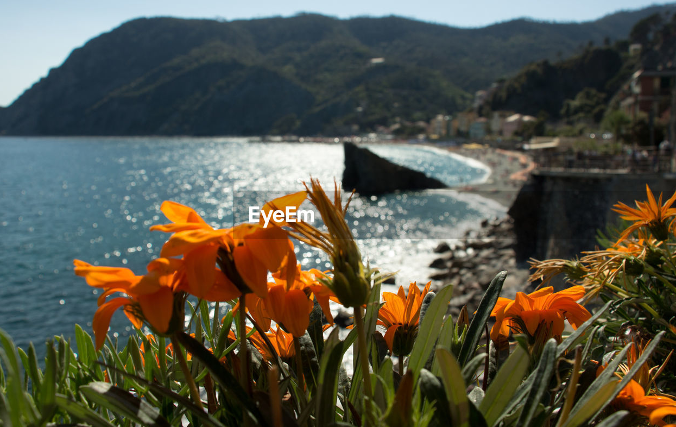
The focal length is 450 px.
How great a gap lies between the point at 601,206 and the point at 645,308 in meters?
14.5

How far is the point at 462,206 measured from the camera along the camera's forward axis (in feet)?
106

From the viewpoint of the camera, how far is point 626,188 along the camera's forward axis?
44.7 ft

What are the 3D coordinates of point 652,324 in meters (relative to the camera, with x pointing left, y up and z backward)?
(-0.94, -0.33, -1.36)

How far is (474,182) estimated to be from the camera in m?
43.0

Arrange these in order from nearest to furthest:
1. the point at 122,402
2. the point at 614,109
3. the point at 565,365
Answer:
the point at 122,402 < the point at 565,365 < the point at 614,109

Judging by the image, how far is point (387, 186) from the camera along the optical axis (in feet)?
138

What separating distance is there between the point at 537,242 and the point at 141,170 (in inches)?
2394

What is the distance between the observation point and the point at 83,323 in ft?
45.4

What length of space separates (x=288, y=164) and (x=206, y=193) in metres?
28.7

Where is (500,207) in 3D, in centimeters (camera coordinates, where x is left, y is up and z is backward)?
(-1126, 43, -3146)

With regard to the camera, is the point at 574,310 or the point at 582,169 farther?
the point at 582,169

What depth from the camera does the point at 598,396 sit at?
58 cm

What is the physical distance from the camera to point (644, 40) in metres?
79.7

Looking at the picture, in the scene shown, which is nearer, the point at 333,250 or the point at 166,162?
the point at 333,250

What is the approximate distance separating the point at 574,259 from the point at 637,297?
0.62 feet

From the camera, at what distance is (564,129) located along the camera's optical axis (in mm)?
56706

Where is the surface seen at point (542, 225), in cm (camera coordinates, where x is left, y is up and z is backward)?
(-763, -46, -1697)

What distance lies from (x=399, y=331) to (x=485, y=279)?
49.8 feet

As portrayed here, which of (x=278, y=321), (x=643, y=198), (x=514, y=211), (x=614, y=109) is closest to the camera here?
(x=278, y=321)

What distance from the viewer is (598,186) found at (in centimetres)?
1425

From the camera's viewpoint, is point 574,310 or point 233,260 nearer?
point 233,260

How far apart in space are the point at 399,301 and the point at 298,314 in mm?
272
